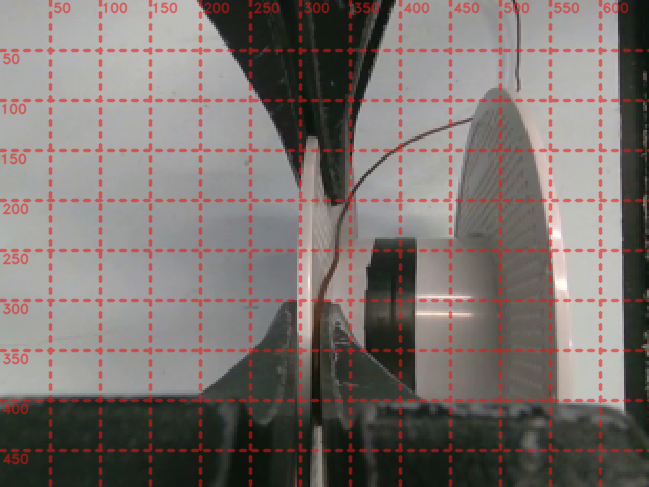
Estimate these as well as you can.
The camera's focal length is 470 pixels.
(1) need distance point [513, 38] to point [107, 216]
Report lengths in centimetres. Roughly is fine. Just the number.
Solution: 32
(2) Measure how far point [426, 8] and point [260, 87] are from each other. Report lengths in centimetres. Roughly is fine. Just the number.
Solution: 26
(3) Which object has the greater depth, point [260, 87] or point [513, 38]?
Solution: point [513, 38]
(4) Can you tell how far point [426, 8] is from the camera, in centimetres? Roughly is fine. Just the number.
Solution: 33
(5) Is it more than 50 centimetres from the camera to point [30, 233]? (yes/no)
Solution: No
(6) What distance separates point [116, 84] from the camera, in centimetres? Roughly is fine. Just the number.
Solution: 37
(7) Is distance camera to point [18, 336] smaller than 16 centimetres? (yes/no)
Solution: No
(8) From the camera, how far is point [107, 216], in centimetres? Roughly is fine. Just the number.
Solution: 36
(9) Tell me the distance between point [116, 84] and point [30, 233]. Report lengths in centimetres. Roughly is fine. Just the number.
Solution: 14
